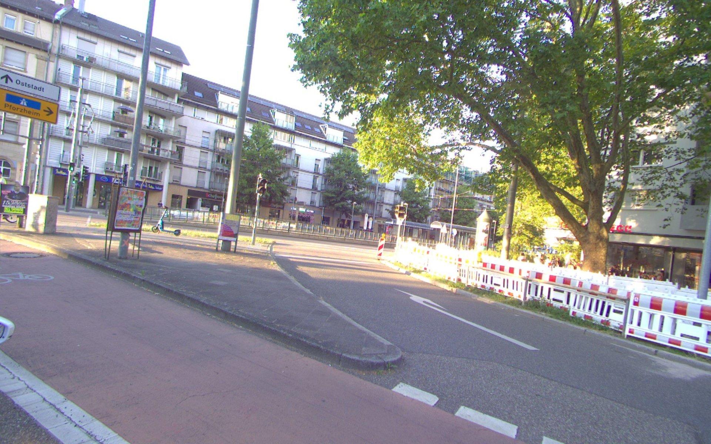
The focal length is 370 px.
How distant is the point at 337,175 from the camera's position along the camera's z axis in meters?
57.6

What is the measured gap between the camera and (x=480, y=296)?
36.2 feet

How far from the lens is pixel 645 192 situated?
2427 cm

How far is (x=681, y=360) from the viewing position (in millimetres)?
6646

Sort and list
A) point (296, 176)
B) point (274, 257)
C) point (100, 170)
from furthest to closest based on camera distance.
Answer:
point (296, 176)
point (100, 170)
point (274, 257)

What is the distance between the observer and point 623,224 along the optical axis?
24.8 metres

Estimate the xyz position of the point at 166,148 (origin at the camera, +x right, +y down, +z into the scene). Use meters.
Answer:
(-25.28, -10.67, 48.34)

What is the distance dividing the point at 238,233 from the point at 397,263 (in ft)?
29.2

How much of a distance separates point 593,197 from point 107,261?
17.0m

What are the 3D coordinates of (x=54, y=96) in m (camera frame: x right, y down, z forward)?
(-9.43, -4.08, 11.38)

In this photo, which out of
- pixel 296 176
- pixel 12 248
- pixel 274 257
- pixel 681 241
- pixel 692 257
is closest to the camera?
pixel 12 248

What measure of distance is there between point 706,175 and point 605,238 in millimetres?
11828

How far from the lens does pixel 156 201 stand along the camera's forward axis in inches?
1922

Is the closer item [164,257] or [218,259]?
[164,257]

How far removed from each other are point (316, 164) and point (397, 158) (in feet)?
144

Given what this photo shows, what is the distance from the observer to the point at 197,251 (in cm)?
1146

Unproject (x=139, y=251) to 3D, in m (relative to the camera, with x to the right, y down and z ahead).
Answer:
(-5.53, 0.48, 9.29)

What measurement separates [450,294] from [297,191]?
170ft

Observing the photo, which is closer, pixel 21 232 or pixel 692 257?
pixel 21 232

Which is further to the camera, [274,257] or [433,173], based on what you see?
[433,173]

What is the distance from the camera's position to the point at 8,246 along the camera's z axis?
840 cm

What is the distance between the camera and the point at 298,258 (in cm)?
1523

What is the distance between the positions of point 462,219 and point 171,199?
5301 cm
